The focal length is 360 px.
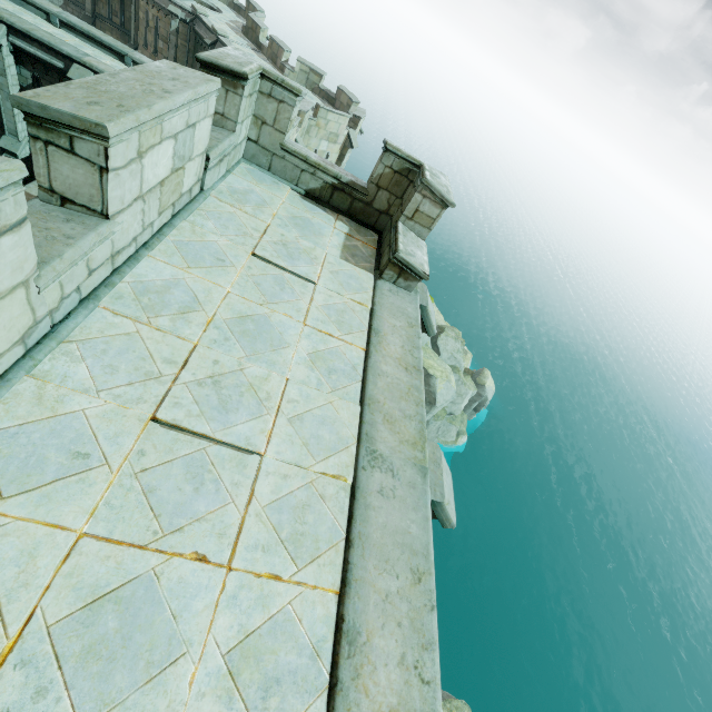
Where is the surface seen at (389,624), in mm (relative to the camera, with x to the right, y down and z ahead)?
(246, 1952, 2586)

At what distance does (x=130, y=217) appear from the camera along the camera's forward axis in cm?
332

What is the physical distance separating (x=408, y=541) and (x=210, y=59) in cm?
611

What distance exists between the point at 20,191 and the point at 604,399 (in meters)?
92.8

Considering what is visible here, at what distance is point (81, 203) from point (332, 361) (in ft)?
8.71

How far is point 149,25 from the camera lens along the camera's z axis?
2803 centimetres

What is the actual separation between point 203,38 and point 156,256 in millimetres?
33809

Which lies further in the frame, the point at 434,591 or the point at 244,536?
the point at 434,591

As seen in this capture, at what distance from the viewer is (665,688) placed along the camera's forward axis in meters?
39.1

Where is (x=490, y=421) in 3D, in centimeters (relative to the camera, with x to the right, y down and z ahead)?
(1749, 849, 4644)

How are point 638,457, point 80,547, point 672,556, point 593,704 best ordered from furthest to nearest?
1. point 638,457
2. point 672,556
3. point 593,704
4. point 80,547

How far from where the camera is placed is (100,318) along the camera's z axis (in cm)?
311

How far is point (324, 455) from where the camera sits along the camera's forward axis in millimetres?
3246

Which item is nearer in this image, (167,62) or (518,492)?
(167,62)

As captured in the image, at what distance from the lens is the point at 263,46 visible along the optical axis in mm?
28062

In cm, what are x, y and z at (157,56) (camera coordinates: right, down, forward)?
(-1621, -2448, 2906)

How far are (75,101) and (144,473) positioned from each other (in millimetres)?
2755

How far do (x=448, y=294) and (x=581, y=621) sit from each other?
168ft

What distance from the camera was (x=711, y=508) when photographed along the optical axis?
65.2 metres

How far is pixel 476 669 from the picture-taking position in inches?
1452

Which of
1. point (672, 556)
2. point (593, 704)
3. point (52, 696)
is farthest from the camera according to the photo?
point (672, 556)

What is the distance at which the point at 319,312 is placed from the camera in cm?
451

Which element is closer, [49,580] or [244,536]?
[49,580]
